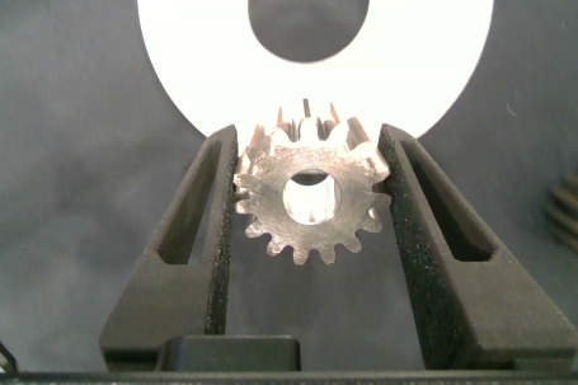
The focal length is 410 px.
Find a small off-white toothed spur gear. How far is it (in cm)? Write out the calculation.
Location: (311, 167)
Endpoints: (235, 182), (379, 182)
Size in pixels = 379 - 235 = 144 px
Physical size ≈ 3.6 cm
Depth = focal length × physical size / size in pixels = 410 × 3.6 / 144 = 10.2 cm
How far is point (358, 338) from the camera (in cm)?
20.1
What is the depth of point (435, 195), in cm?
9.4
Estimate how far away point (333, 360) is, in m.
0.205
